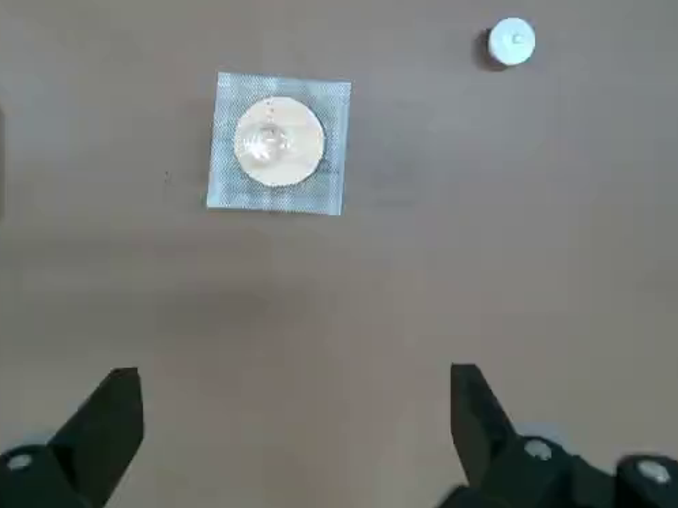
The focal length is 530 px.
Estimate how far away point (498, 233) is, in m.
0.63
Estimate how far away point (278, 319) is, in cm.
62.6
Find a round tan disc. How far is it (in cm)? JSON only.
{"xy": [278, 135], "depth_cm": 48.9}
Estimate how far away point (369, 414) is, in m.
0.63
